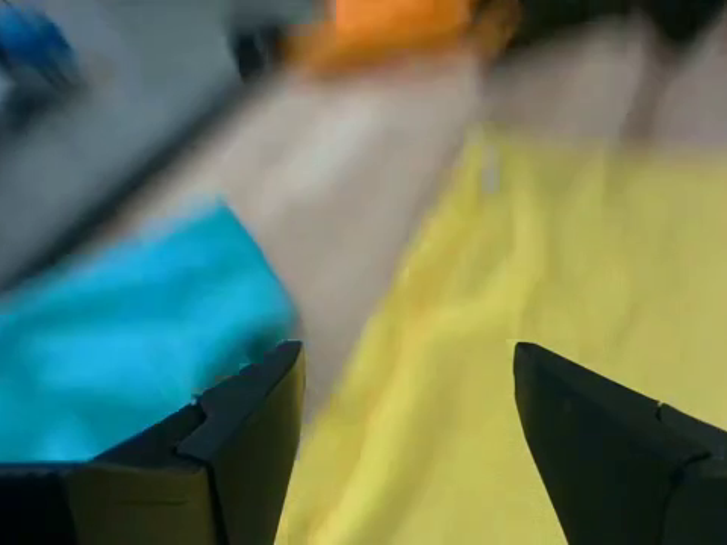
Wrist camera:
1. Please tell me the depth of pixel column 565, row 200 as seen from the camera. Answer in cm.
30.0 cm
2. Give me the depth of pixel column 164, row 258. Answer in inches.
12.3 in
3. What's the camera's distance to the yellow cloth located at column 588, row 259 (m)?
0.266 m
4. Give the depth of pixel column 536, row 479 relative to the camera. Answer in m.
0.199 m
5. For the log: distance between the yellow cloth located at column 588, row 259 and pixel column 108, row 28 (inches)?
155.2 in
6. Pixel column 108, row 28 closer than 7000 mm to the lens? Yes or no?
Yes
